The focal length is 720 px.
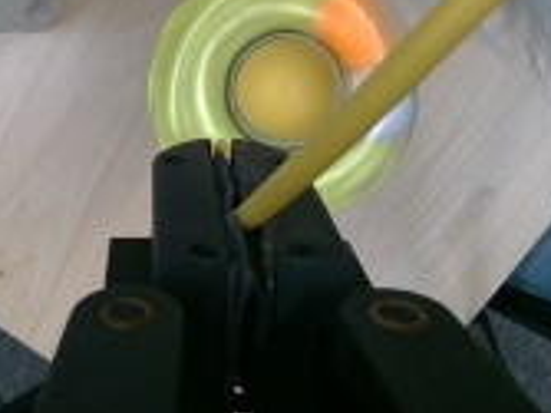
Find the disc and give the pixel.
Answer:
(278, 80)

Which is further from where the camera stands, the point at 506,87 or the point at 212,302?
the point at 506,87

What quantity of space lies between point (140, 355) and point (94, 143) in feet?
1.22

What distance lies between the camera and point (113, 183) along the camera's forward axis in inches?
16.92

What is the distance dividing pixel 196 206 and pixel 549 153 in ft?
1.12

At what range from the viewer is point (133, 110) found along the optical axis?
0.42 m

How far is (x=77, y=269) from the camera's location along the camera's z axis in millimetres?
449

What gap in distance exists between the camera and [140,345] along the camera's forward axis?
6.9cm

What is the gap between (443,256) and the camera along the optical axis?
42.6cm

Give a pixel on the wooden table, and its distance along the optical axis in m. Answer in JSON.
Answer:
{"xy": [4, 180], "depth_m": 0.436}

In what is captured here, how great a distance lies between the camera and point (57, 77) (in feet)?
1.36

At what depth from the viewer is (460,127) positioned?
404 millimetres

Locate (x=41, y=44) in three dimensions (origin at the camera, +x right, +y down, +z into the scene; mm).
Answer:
(-140, -97, 410)

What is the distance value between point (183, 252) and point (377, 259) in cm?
34.9

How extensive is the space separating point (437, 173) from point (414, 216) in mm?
27

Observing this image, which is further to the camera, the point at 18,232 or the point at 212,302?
the point at 18,232

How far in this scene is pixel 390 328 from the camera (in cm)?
7.5

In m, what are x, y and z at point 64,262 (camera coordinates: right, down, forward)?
(-0.136, 0.036, 0.448)
